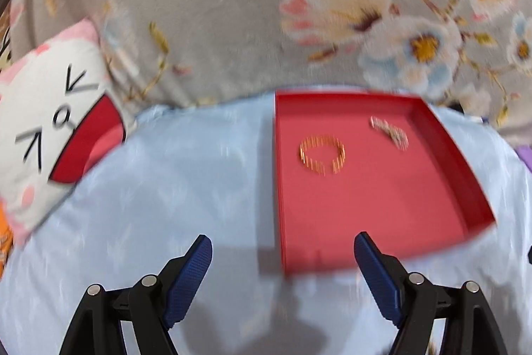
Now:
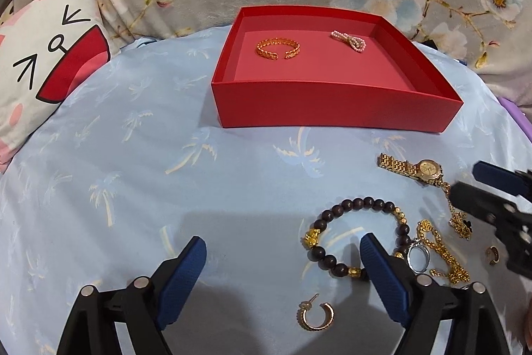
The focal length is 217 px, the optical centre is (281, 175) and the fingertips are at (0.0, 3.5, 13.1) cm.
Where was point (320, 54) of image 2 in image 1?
[365, 160]
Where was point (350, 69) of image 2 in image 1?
[396, 184]
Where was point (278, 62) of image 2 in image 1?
[325, 178]
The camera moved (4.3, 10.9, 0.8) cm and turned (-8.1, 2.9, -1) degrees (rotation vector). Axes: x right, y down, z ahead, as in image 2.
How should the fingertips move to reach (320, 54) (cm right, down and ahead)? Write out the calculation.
In image 1: (365, 160)
Lens distortion: too large to triangulate
Estimated depth ≈ 26.2 cm
Right of the camera ≈ 5.3 cm
Down from the camera ≈ -16.6 cm
From the fingertips = (right, down, depth) − fingertips = (5.3, -16.6, 26.2) − (0.0, 3.5, 13.1) = (5.3, -20.1, 13.1) cm
Is that point where the fingertips would close? no
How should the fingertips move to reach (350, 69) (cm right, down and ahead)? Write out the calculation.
In image 1: (396, 184)
Lens distortion: too large to triangulate
Estimated depth ≈ 24.6 cm
Right of the camera ≈ 8.9 cm
Down from the camera ≈ -13.8 cm
From the fingertips = (right, down, depth) − fingertips = (8.9, -13.8, 24.6) − (0.0, 3.5, 13.1) = (8.9, -17.3, 11.5) cm
Is that point where the fingertips would close? no
